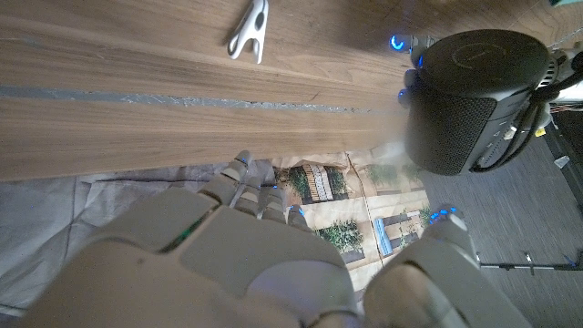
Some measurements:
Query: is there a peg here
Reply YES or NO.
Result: YES
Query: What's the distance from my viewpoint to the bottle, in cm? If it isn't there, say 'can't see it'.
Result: can't see it
